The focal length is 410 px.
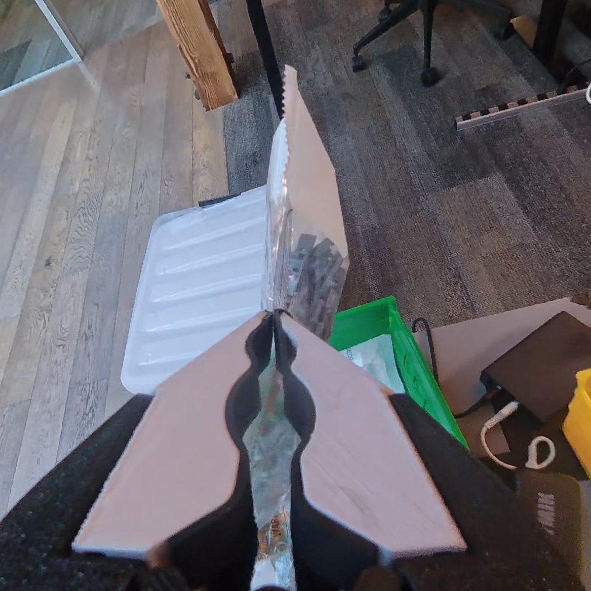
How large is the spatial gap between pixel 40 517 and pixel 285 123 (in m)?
0.13

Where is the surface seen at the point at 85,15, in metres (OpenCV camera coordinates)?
(-1.794, -2.291, 3.822)

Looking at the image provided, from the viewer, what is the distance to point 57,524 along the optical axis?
0.198 ft

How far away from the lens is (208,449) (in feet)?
0.25

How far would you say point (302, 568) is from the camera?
276 mm

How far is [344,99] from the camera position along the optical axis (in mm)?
2049

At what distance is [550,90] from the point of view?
1709 mm

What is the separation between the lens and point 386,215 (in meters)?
1.55

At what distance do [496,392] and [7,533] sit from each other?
1.334ft

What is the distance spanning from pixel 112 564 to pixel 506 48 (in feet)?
7.64

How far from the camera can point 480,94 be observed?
1809 millimetres

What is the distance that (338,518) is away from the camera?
0.208 ft

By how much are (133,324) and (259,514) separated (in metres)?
0.86

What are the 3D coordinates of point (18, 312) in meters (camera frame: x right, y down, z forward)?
(-1.222, 0.091, 1.758)

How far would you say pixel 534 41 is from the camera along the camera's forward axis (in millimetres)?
1839

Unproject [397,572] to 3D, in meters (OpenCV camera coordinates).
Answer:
(0.015, 0.042, 0.056)
